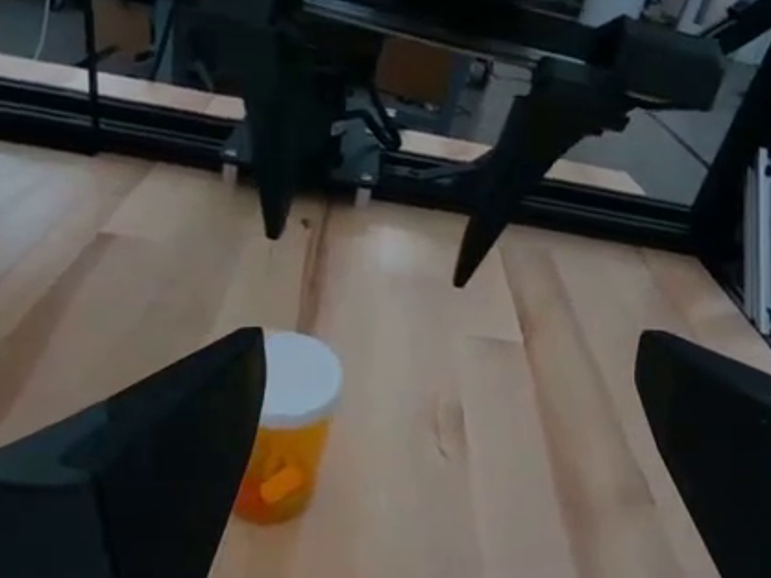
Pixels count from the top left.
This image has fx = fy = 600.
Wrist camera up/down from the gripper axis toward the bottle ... down
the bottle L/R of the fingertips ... left
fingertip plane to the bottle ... 8.2cm
